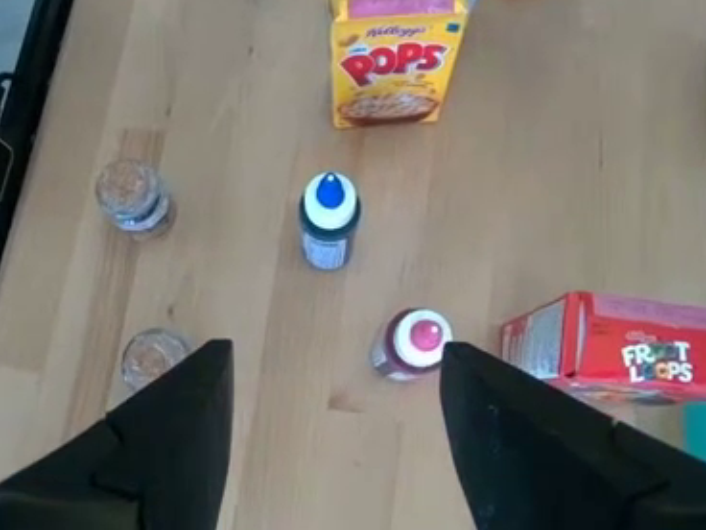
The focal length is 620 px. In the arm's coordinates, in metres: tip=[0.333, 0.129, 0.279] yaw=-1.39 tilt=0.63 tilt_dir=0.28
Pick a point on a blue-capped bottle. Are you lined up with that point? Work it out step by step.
Blue-capped bottle: at (329, 219)
Spot straight below the gripper: (336, 416)
Error right in the picture ≈ -0.003 m
Error up in the picture ≈ 0.097 m
Picture right, in the arm's axes = (cos(yaw), sin(yaw)) = (cos(-1.39), sin(-1.39)) = (0.180, -0.984)
Picture up, in the arm's axes = (-sin(yaw), cos(yaw)) = (0.984, 0.180)
Move = error right × picture right + error up × picture up = -0.003 × (0.180, -0.984) + 0.097 × (0.984, 0.180) = (0.095, 0.020) m
Target = tip + move = (0.333, 0.129) + (0.095, 0.020) = (0.428, 0.149) m
Length of the move = √(0.095² + 0.020²) = 0.097 m
Lined up (within 0.02 m)? 0.097 ≥ 0.02, so no
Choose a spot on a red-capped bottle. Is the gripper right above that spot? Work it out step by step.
Red-capped bottle: at (415, 342)
Spot straight below the gripper: (336, 416)
Error right in the picture ≈ 0.038 m
Error up in the picture ≈ 0.033 m
Picture right, in the arm's axes = (cos(yaw), sin(yaw)) = (cos(-1.39), sin(-1.39)) = (0.180, -0.984)
Picture up, in the arm's axes = (-sin(yaw), cos(yaw)) = (0.984, 0.180)
Move = error right × picture right + error up × picture up = 0.038 × (0.180, -0.984) + 0.033 × (0.984, 0.180) = (0.039, -0.031) m
Target = tip + move = (0.333, 0.129) + (0.039, -0.031) = (0.372, 0.098) m
Length of the move = √(0.039² + (-0.031)²) = 0.050 m
Lined up (within 0.02 m)? 0.050 ≥ 0.02, so no
